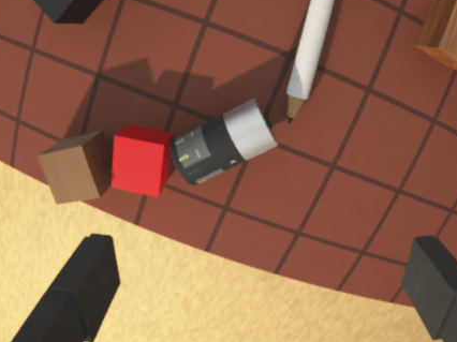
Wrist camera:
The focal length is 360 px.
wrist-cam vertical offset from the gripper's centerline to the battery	up 17 millimetres
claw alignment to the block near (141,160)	left 73 millimetres and up 3 millimetres
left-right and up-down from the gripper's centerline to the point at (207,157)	left 30 millimetres and up 8 millimetres
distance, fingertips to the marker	142 millimetres
